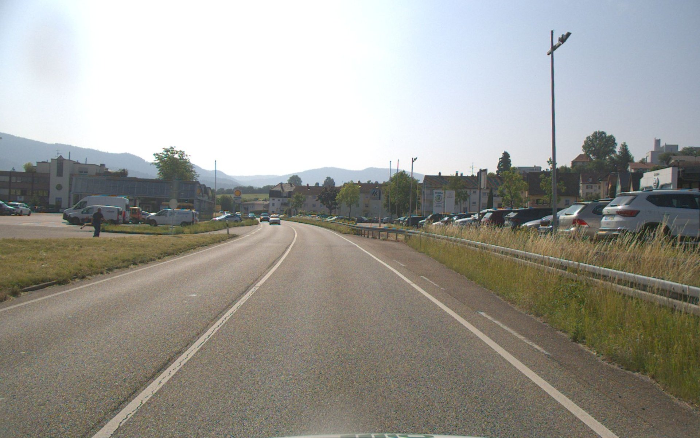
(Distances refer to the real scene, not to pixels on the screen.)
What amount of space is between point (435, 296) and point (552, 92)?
8.39m

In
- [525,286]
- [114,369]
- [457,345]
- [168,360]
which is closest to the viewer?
[114,369]

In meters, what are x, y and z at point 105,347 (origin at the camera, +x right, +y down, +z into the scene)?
(-3.00, 1.51, 7.05)

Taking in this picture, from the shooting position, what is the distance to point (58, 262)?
15548 millimetres

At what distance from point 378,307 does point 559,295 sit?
2981 mm

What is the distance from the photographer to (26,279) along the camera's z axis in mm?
12296

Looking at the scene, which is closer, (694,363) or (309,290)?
(694,363)

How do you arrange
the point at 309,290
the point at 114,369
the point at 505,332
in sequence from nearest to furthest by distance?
the point at 114,369 < the point at 505,332 < the point at 309,290

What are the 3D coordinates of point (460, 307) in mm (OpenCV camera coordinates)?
(1829, 1534, 10274)

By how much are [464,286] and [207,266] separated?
8.54 m

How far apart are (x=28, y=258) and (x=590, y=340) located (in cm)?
1436

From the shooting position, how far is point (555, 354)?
684cm

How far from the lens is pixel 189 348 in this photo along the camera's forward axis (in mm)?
6889

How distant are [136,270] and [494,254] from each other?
33.3 feet

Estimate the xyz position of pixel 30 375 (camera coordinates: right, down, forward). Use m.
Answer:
(-3.23, 1.51, 5.84)

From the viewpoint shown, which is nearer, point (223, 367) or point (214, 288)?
point (223, 367)

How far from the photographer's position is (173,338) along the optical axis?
7.49m

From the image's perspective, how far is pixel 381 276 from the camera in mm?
15740

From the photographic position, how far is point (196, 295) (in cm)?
1160

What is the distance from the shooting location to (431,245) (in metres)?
27.0

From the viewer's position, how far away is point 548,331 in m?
8.33

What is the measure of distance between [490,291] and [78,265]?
1043 cm

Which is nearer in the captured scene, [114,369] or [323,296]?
[114,369]
